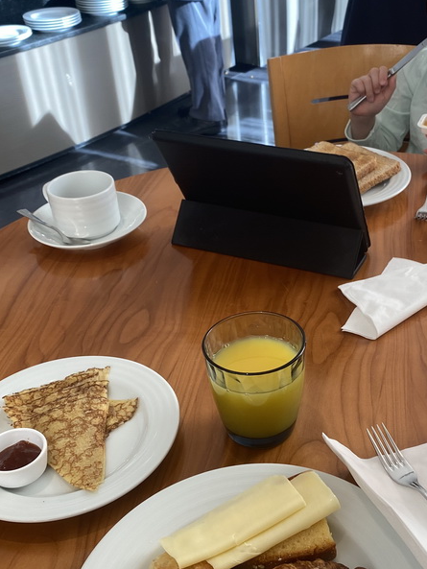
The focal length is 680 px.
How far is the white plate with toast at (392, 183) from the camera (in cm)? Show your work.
Edge pixels: (374, 148), (374, 205)
Actual span ≈ 11.6 cm
Span in pixels = 205 − 148 = 57 px
Depth = focal length × actual span ÷ span in pixels = 680 × 11.6 ÷ 57 = 138.4 cm
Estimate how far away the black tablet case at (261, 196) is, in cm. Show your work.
Edge pixels: (154, 135), (363, 262)
Actual span ≈ 42.4 cm
Span in pixels = √((363 − 154)² + (262 − 135)²) = 245 px
Depth = focal length × actual span ÷ span in pixels = 680 × 42.4 ÷ 245 = 117.7 cm
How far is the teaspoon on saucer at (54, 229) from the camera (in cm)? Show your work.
Edge pixels: (16, 211), (89, 243)
Actual span ≈ 15.2 cm
Span in pixels = √((89 − 16)² + (243 − 211)²) = 80 px
Depth = focal length × actual span ÷ span in pixels = 680 × 15.2 ÷ 80 = 129.2 cm
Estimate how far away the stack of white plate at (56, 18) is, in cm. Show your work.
Edge pixels: (23, 21), (82, 18)
Actual span ≈ 30.1 cm
Span in pixels = √((82 − 23)² + (21 − 18)²) = 59 px
Depth = focal length × actual span ÷ span in pixels = 680 × 30.1 ÷ 59 = 346.9 cm
